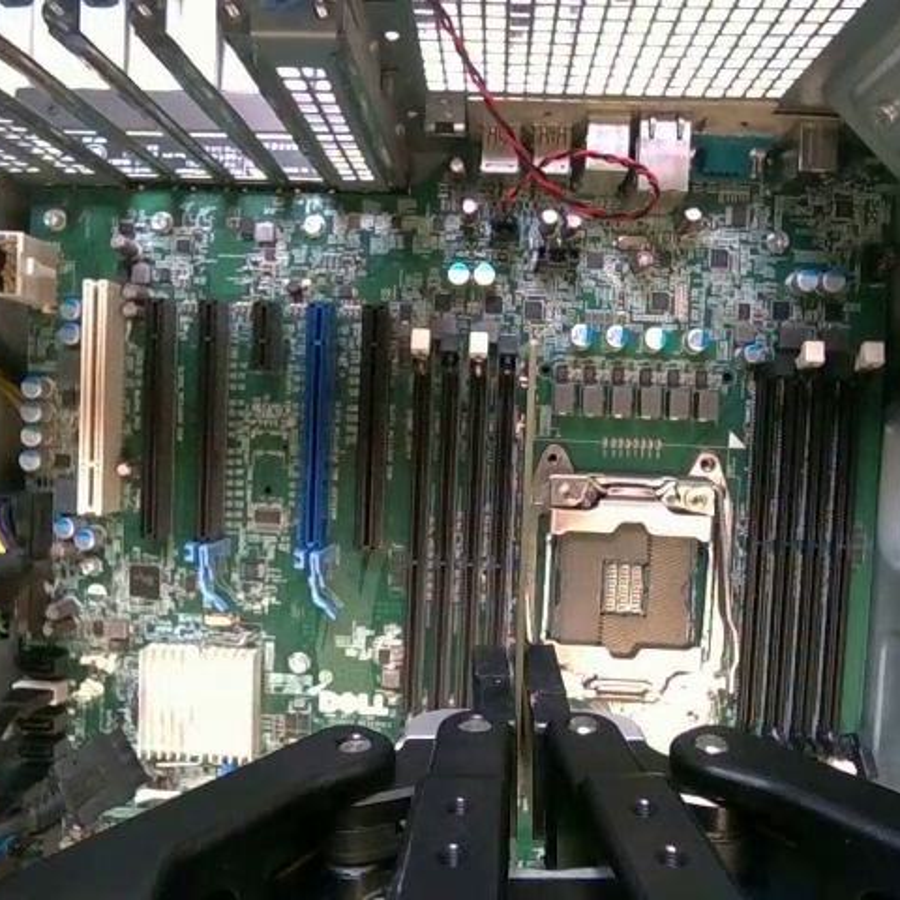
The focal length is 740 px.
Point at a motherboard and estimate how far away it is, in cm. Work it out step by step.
Pixel: (353, 441)
Opposite edges: (50, 492), (876, 462)
Span in pixels = √((876 - 50)² + (492 - 462)²) = 827 px
True span ≈ 30.9 cm
Depth = focal length × true span / span in pixels = 740 × 30.9 / 827 = 27.6 cm
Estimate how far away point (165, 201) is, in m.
0.278
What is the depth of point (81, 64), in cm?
18.4
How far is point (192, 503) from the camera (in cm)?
28.1
